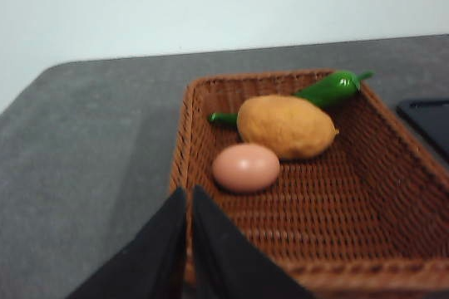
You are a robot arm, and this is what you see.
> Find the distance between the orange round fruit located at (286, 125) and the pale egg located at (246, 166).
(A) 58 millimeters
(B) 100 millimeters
(A) 58 millimeters
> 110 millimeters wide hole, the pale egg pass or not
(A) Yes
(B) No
(A) Yes
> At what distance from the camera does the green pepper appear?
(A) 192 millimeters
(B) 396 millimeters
(B) 396 millimeters
